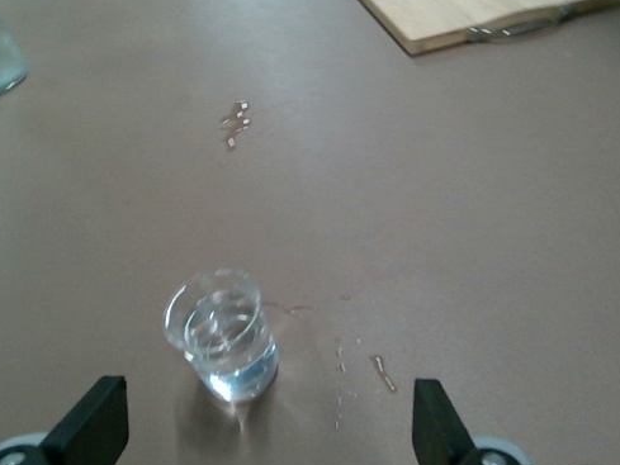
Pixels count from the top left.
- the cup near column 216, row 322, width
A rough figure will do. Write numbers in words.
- five centimetres
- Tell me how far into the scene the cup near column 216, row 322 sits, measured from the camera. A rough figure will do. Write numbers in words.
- twenty-nine centimetres
